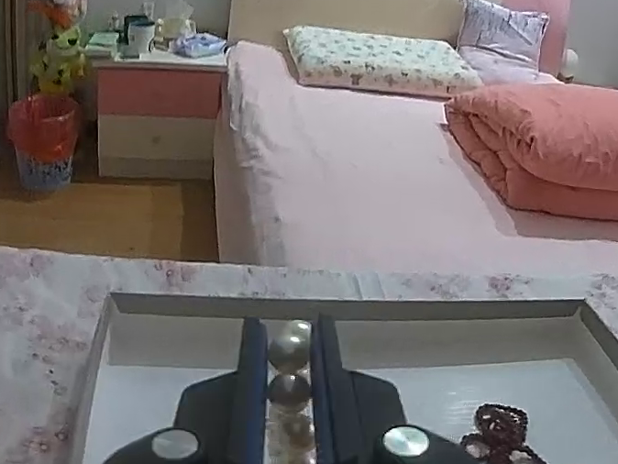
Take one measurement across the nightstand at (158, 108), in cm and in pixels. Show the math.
Actual size ≈ 46.4 cm
Edge pixels: (157, 177), (160, 50)
Size in pixels = √((160 − 157)² + (177 − 50)²) = 127 px
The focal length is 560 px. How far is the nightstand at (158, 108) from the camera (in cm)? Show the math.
Distance from the camera = focal length × actual size / size in pixels = 560 × 46.4 / 127 = 204.6 cm
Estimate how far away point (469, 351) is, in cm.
34.9
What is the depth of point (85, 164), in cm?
209.1
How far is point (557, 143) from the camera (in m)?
1.169
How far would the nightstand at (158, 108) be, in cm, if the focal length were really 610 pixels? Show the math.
Distance from the camera = focal length × actual size / size in pixels = 610 × 46.4 / 127 = 222.9 cm
